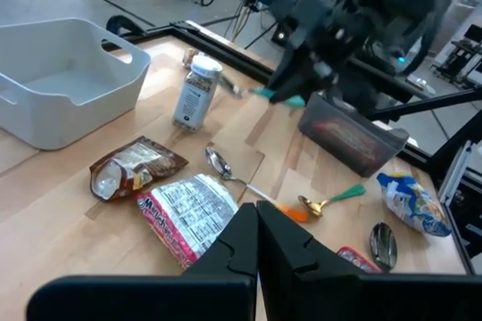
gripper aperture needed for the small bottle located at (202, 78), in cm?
From the image, the width of the small bottle located at (202, 78) is estimated at 4.5 centimetres.
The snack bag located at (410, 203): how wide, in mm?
To grasp the snack bag located at (410, 203), the gripper must open about 57 millimetres.
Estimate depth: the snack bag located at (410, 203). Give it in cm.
The distance between the lens and the snack bag located at (410, 203) is 43.3 centimetres.
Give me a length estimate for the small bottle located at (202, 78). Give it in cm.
The length of the small bottle located at (202, 78) is about 11.2 centimetres.
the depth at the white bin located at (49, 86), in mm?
Measured from the camera, the white bin located at (49, 86) is 413 millimetres away.
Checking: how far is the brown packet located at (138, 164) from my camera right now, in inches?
The brown packet located at (138, 164) is at a depth of 13.6 inches.
